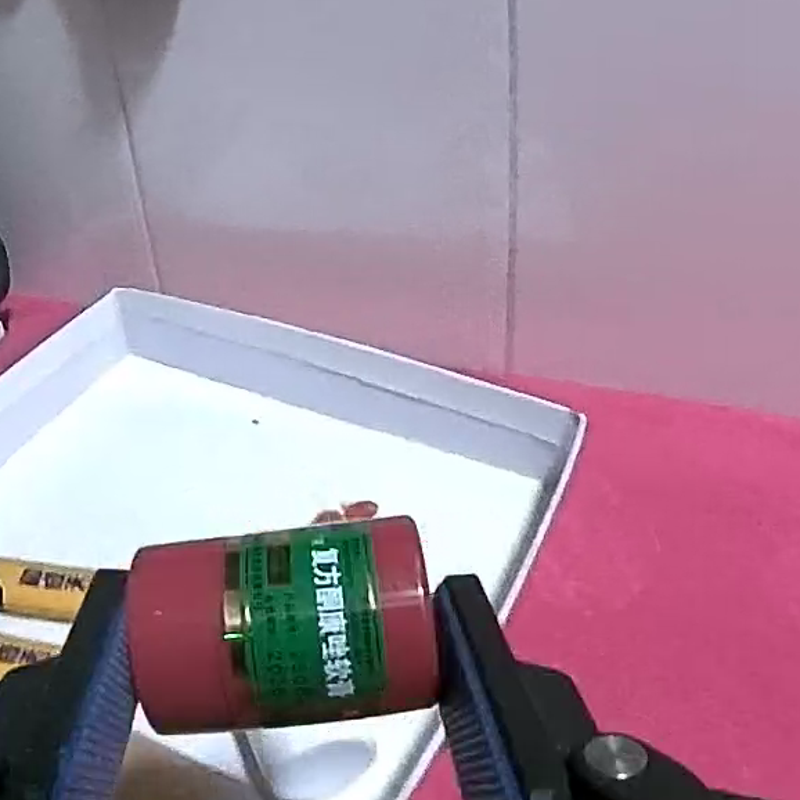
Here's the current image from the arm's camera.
Input: real length of the dark red cylindrical jar at <291, 624>?
Output: ~3.8 centimetres
Input: I'd like the distance from the camera to the dark red cylindrical jar at <291, 624>.
Output: ~10.1 centimetres
